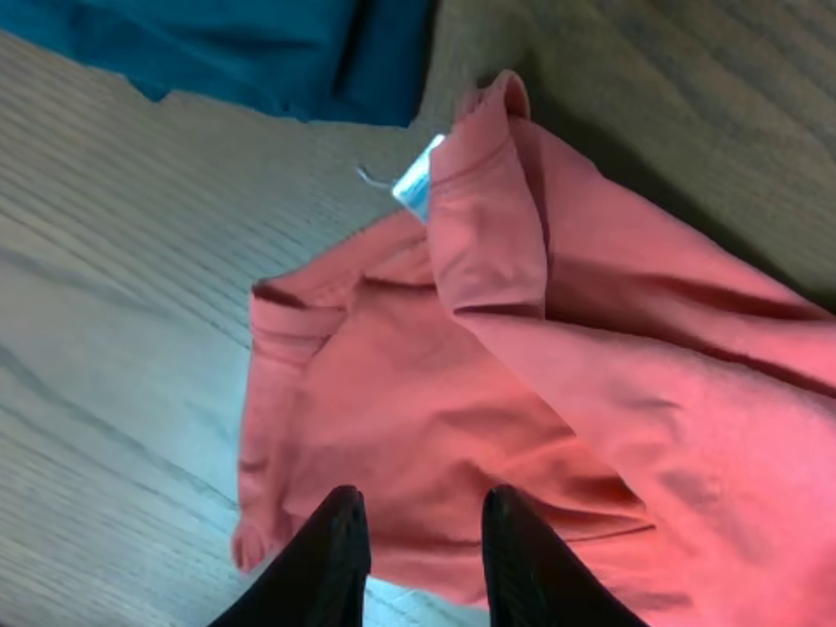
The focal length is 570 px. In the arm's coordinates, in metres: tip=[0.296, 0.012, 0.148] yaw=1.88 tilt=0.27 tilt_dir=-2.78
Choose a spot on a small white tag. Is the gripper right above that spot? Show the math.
Small white tag: pixel (417, 175)
Spot straight below the gripper: (429, 327)
Error right in the image: about -0.006 m
Error up in the image: about 0.064 m
Image right, in the arm's axes = (cos(yaw), sin(yaw)) = (cos(1.88), sin(1.88)) = (-0.304, 0.953)
Image up, in the arm's axes = (-sin(yaw), cos(yaw)) = (-0.953, -0.304)
Move = error right * image right + error up * image up = -0.006 * (-0.304, 0.953) + 0.064 * (-0.953, -0.304) = (-0.059, -0.025) m
New position = tip + move = (0.296, 0.012) + (-0.059, -0.025) = (0.237, -0.013) m
Distance to move = sqrt((-0.059)^2 + (-0.025)^2) = 0.064 m
Lined up (within 0.02 m)? 0.064 >= 0.02, so no
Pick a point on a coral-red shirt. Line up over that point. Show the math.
Coral-red shirt: pixel (650, 401)
Spot straight below the gripper: (429, 327)
Error right in the image: about 0.090 m
Error up in the image: about -0.027 m
Image right, in the arm's axes = (cos(yaw), sin(yaw)) = (cos(1.88), sin(1.88)) = (-0.304, 0.953)
Image up, in the arm's axes = (-sin(yaw), cos(yaw)) = (-0.953, -0.304)
Move = error right * image right + error up * image up = 0.090 * (-0.304, 0.953) + (-0.027) * (-0.953, -0.304) = (-0.002, 0.094) m
New position = tip + move = (0.296, 0.012) + (-0.002, 0.094) = (0.294, 0.106) m
Distance to move = sqrt((-0.002)^2 + 0.094^2) = 0.094 m
Lined up before moving (within 0.02 m)? 0.094 >= 0.02, so no
